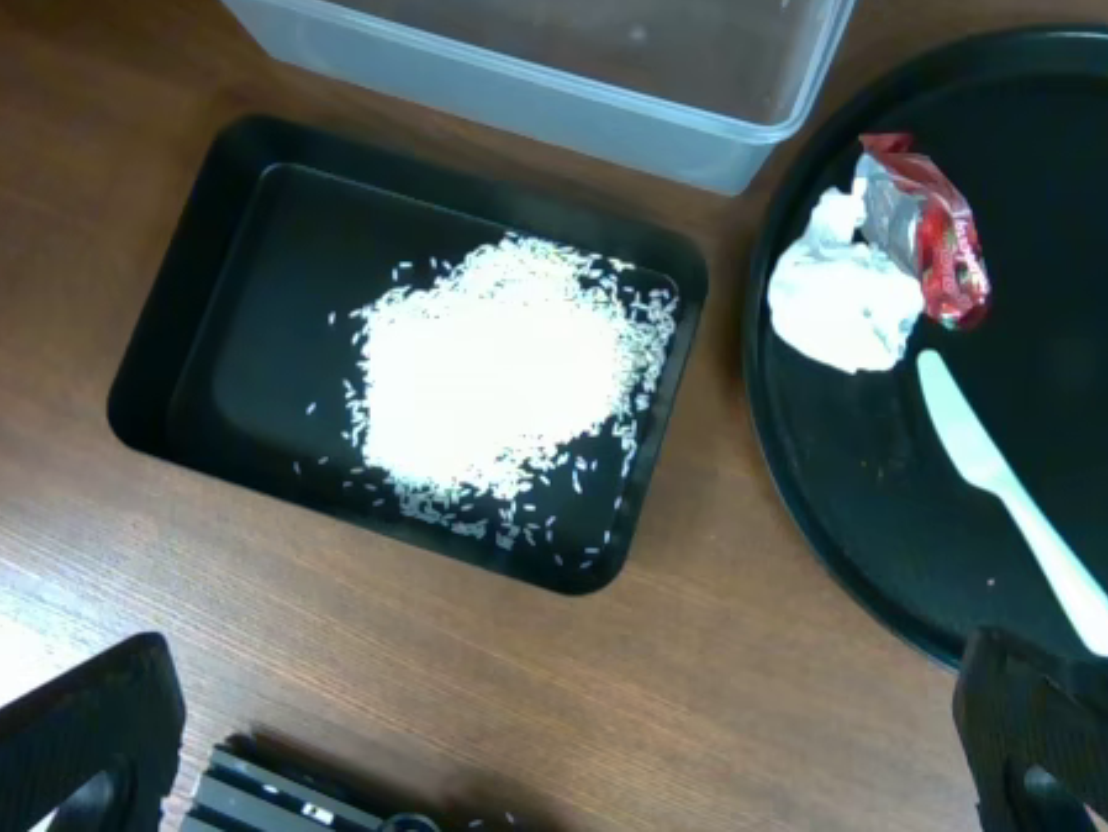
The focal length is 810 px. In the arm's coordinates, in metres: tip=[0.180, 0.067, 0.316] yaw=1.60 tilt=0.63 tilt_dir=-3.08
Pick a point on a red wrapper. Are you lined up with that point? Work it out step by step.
Red wrapper: at (921, 228)
Where the gripper would land if lowered straight down: (588, 565)
Offset right in the image: about 0.164 m
Offset up in the image: about 0.164 m
Image right, in the arm's axes = (cos(yaw), sin(yaw)) = (cos(1.60), sin(1.60)) = (-0.029, 1.000)
Image up, in the arm's axes = (-sin(yaw), cos(yaw)) = (-1.000, -0.029)
Move = offset right * image right + offset up * image up = 0.164 * (-0.029, 1.000) + 0.164 * (-1.000, -0.029) = (-0.169, 0.159) m
New position = tip + move = (0.180, 0.067) + (-0.169, 0.159) = (0.011, 0.226) m
Length of the move = sqrt((-0.169)^2 + 0.159^2) = 0.232 m
Lined up (within 0.02 m)? 0.232 >= 0.02, so no
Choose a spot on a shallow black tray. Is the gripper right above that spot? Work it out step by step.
Shallow black tray: at (317, 211)
Where the gripper would land if lowered straight down: (588, 565)
Offset right in the image: about -0.152 m
Offset up in the image: about 0.194 m
Image right, in the arm's axes = (cos(yaw), sin(yaw)) = (cos(1.60), sin(1.60)) = (-0.029, 1.000)
Image up, in the arm's axes = (-sin(yaw), cos(yaw)) = (-1.000, -0.029)
Move = offset right * image right + offset up * image up = -0.152 * (-0.029, 1.000) + 0.194 * (-1.000, -0.029) = (-0.190, -0.158) m
New position = tip + move = (0.180, 0.067) + (-0.190, -0.158) = (-0.010, -0.091) m
Length of the move = sqrt((-0.190)^2 + (-0.158)^2) = 0.247 m
Lined up (within 0.02 m)? 0.247 >= 0.02, so no
